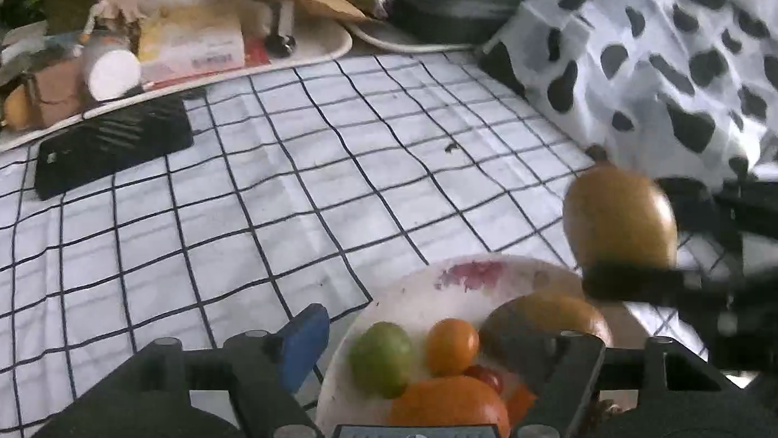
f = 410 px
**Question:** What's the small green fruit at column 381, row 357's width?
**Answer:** About 3 centimetres.

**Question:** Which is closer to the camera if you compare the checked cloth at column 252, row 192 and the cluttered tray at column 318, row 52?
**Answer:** The checked cloth is closer to the camera.

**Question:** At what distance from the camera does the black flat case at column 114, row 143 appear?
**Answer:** Roughly 26 centimetres from the viewpoint.

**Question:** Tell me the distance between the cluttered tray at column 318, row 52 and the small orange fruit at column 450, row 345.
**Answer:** That's roughly 34 centimetres.

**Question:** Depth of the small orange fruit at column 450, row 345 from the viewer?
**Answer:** Depth: 20 centimetres.

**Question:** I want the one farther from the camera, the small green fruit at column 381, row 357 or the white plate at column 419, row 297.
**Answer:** The white plate is the more distant one.

